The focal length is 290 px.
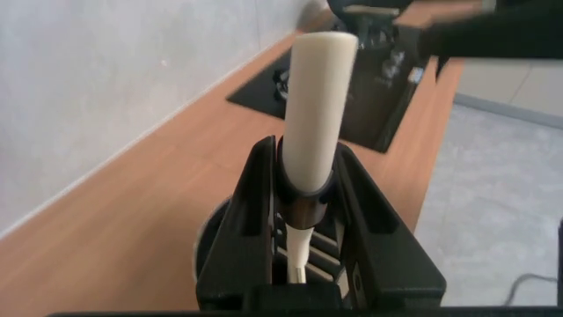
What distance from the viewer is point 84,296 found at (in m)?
0.368

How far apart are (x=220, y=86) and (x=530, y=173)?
1.856 meters

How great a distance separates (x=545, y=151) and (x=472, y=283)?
1185mm

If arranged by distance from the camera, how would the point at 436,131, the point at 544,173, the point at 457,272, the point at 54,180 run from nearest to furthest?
the point at 54,180, the point at 436,131, the point at 457,272, the point at 544,173

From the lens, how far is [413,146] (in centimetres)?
58.6

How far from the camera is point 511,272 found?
1.224m

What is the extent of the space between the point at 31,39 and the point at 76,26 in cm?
6.4

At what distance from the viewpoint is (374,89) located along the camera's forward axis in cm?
73.4

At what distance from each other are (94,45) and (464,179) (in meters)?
1.753

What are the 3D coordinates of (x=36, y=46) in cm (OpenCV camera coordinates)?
(-34.1, -16.1, 38.8)

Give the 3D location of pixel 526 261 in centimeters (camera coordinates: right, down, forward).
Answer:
(111.7, 45.5, 126.3)

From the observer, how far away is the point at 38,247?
418 mm

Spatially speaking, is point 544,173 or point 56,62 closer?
point 56,62

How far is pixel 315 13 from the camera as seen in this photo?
1094 millimetres

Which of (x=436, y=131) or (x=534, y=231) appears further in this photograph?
(x=534, y=231)

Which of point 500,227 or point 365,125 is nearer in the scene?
point 365,125

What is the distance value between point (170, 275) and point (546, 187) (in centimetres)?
202.0

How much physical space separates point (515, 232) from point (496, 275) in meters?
0.295

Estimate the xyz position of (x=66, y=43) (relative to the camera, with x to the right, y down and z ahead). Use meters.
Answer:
(-0.322, -0.177, 0.418)

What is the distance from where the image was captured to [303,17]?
103.4 cm

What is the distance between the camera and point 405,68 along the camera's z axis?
81.5cm

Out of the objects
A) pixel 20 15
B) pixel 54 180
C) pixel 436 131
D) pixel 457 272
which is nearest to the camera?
pixel 20 15

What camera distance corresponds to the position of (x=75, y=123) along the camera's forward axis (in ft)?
1.545
